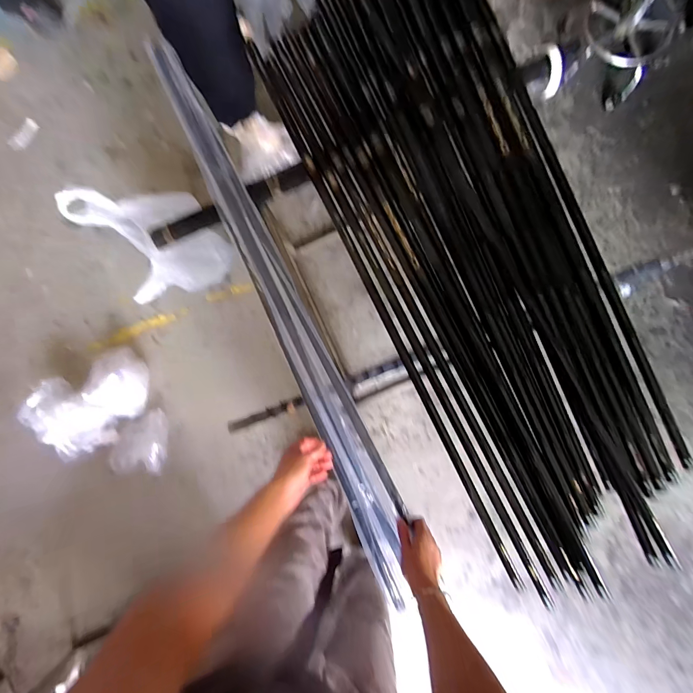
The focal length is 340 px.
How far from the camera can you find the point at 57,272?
50.08 inches

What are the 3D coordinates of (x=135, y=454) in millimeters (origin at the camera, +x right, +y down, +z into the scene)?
(-724, 371, 1164)

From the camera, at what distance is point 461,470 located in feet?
2.144

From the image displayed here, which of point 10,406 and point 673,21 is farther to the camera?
point 10,406

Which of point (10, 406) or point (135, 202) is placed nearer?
point (135, 202)

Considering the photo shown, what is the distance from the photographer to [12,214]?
127.3cm

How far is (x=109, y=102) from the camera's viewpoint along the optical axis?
1.254m

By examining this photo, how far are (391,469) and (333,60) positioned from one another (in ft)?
3.737

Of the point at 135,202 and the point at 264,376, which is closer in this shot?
the point at 135,202

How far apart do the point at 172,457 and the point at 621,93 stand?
1.942 meters

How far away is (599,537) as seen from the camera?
3.494 ft

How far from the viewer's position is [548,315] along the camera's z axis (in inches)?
25.02

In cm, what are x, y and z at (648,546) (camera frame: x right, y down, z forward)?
(53.9, 35.7, 60.6)

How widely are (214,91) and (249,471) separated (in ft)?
4.011

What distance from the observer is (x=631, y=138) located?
3.709 ft

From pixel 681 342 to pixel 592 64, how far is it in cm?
95.3

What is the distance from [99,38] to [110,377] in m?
1.261

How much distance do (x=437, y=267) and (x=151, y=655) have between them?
65.2cm

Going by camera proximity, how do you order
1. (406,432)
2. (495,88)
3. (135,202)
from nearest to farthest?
1. (495,88)
2. (135,202)
3. (406,432)

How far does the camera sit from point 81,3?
50.19 inches

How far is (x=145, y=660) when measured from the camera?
0.895 feet

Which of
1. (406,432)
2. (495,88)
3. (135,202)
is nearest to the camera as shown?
(495,88)

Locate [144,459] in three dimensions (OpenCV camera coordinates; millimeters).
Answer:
(-673, 376, 1130)
